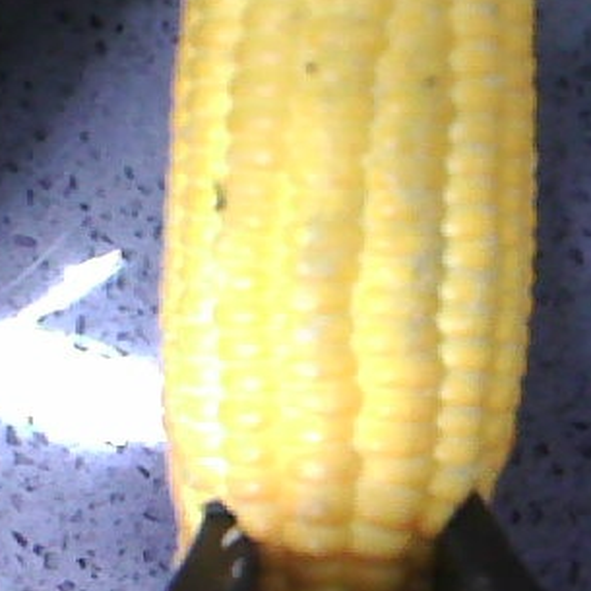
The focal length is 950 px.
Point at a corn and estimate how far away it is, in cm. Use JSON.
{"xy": [347, 276], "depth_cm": 10.2}
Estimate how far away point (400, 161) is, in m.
0.102
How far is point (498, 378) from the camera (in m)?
0.109
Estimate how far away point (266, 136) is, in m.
0.103
